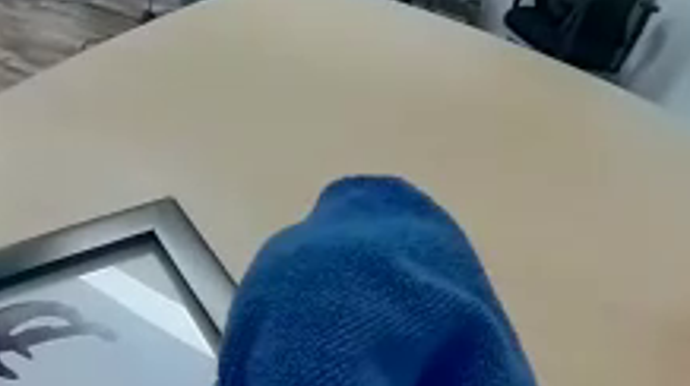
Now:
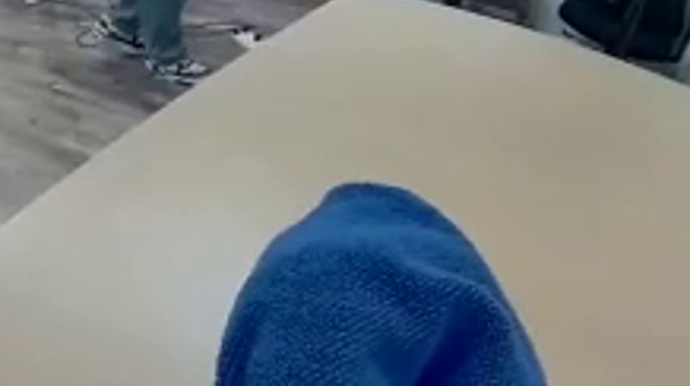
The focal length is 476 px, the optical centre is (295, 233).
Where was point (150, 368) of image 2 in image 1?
[43, 211]
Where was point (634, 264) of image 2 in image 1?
[465, 180]
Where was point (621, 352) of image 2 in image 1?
hidden
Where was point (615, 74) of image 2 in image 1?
[504, 52]
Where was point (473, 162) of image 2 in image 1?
[339, 101]
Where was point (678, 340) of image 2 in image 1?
[492, 234]
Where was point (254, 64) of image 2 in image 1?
[172, 23]
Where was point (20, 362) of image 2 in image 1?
out of view
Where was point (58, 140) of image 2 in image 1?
hidden
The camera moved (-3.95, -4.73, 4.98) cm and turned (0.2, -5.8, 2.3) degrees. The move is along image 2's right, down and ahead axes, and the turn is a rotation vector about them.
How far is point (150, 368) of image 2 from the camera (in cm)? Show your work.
In image 1: (43, 211)
Lens distortion: too large to triangulate
Estimated depth ≈ 14.3 cm
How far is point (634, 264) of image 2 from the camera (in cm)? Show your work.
In image 1: (465, 180)
Lens distortion: too large to triangulate
Estimated depth ≈ 19.4 cm
